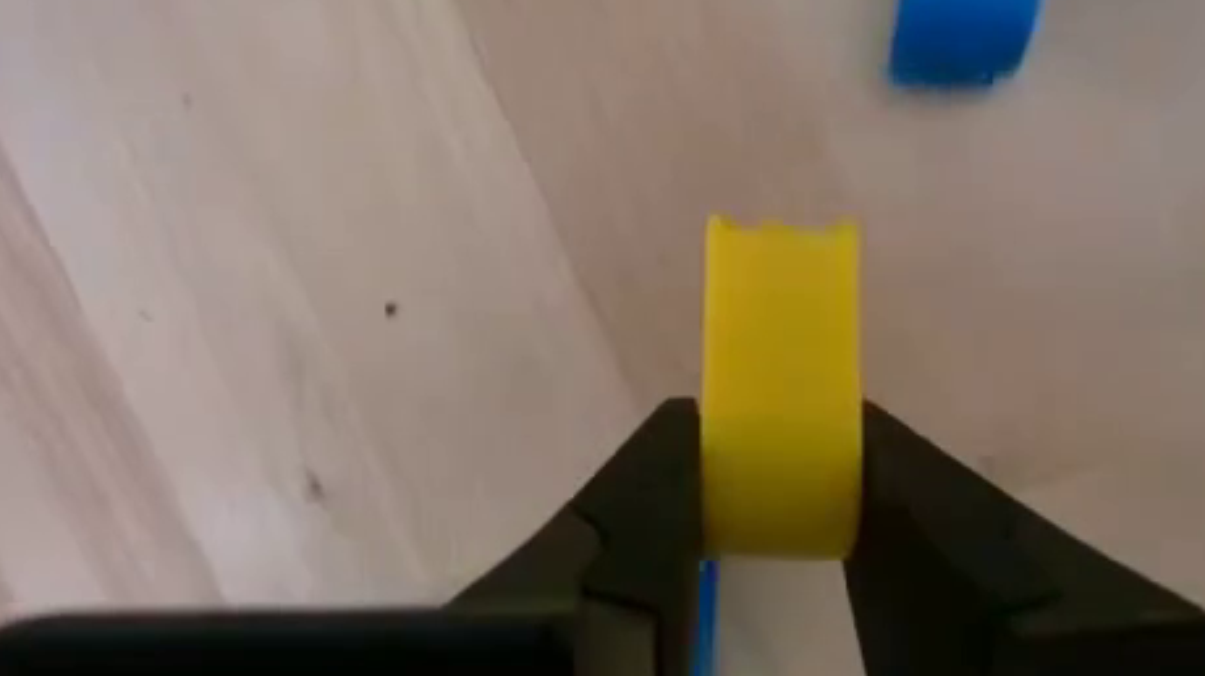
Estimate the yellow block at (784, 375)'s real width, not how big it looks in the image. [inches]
0.7 in.

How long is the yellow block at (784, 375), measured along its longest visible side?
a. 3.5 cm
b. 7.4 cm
a. 3.5 cm

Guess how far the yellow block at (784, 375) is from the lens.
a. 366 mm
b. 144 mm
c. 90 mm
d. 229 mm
c. 90 mm

